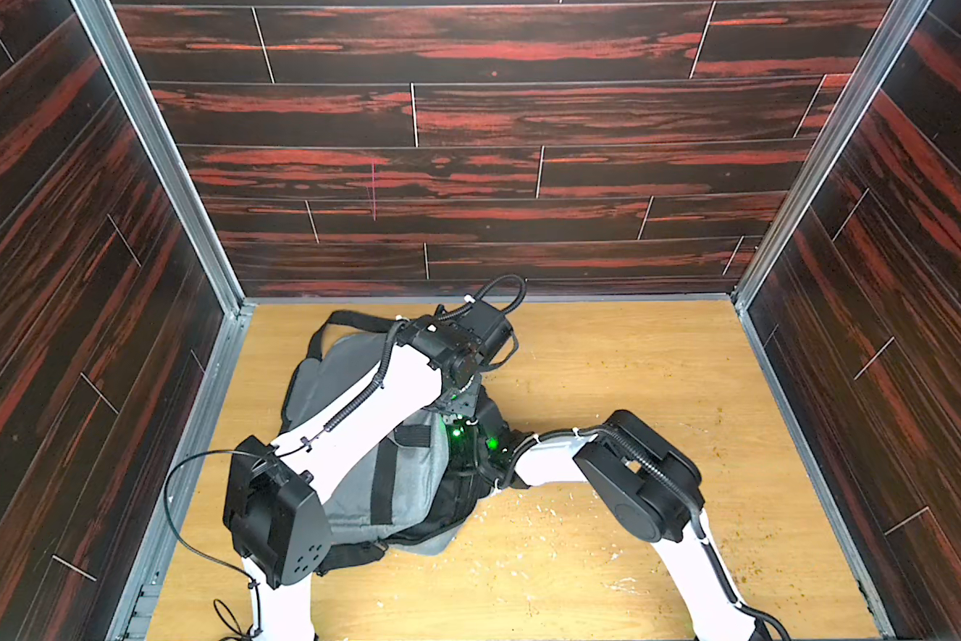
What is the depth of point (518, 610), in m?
0.815
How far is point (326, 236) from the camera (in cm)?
111.1
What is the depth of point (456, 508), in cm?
88.6
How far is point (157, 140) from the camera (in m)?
0.925
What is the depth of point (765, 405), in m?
1.050
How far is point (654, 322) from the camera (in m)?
1.192
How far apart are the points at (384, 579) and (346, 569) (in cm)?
6.3
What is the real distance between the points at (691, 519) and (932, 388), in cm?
45.6
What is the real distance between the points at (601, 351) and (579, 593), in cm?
49.9
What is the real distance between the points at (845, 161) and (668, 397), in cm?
51.5
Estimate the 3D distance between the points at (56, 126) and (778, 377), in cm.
134.5
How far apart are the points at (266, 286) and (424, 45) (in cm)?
65.8
